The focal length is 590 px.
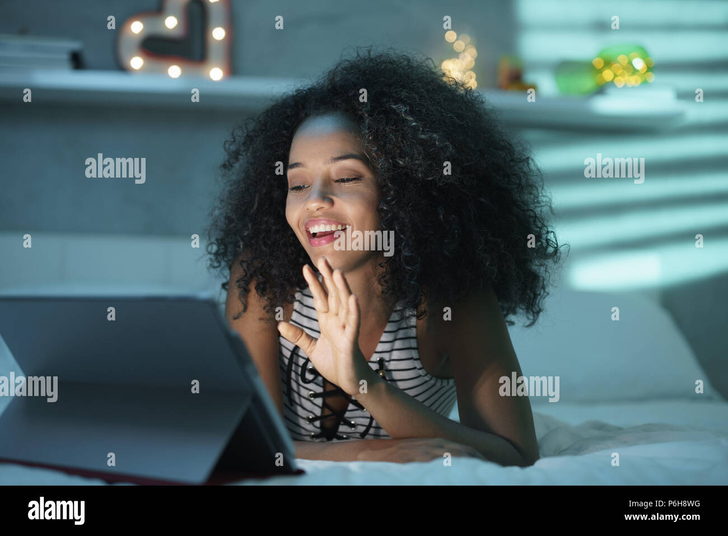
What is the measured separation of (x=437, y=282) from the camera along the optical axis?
3.69 feet

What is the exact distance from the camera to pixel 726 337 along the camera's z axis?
8.12ft

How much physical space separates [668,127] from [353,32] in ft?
4.32

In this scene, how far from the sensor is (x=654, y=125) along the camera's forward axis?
2336 millimetres

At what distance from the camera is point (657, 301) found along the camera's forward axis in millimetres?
2400

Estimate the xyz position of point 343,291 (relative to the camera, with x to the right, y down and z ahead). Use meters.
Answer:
(-0.03, 0.03, 0.81)

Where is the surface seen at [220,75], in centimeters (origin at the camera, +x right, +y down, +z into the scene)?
(-51, -69, 212)

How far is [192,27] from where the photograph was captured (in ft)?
7.14

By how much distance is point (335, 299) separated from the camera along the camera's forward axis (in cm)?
82

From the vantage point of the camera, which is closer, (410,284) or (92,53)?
(410,284)

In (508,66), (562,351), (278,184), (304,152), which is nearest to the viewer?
(304,152)

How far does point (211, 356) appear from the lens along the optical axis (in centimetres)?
61

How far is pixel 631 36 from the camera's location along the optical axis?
2387 millimetres

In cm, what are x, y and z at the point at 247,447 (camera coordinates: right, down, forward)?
(-13, 20, 66)

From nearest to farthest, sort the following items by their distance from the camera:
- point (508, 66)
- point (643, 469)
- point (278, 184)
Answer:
point (643, 469), point (278, 184), point (508, 66)

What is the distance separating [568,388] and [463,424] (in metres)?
0.91

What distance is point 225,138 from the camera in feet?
7.38

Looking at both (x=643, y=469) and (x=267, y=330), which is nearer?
(x=643, y=469)

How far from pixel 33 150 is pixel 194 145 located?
0.58m

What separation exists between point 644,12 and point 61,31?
2259 mm

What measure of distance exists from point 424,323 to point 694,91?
1976 mm

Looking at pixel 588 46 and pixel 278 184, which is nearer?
pixel 278 184

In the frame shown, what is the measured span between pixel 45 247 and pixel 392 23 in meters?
1.54
